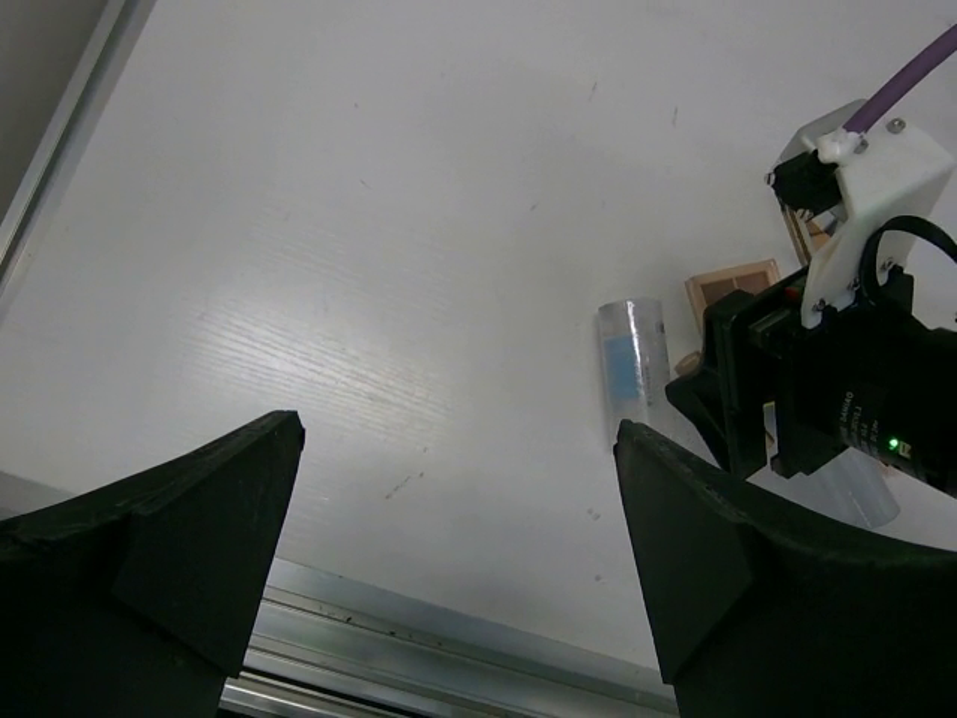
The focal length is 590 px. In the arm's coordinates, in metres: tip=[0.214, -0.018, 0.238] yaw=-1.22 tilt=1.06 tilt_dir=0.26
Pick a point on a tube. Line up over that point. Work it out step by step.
Tube: at (631, 362)
Going straight down, the gripper lands at: (415, 451)
Error right in the image: about 0.131 m
Error up in the image: about 0.054 m
Image right, in the arm's axes = (cos(yaw), sin(yaw)) = (cos(-1.22), sin(-1.22)) = (0.344, -0.939)
Image up, in the arm's axes = (-sin(yaw), cos(yaw)) = (0.939, 0.344)
Move = error right * image right + error up * image up = 0.131 * (0.344, -0.939) + 0.054 * (0.939, 0.344) = (0.096, -0.104) m
Goal = tip + move = (0.214, -0.018) + (0.096, -0.104) = (0.310, -0.122) m
Length of the move = sqrt(0.096^2 + (-0.104)^2) = 0.142 m
Lined up before moving (within 0.02 m)? 0.142 >= 0.02, so no
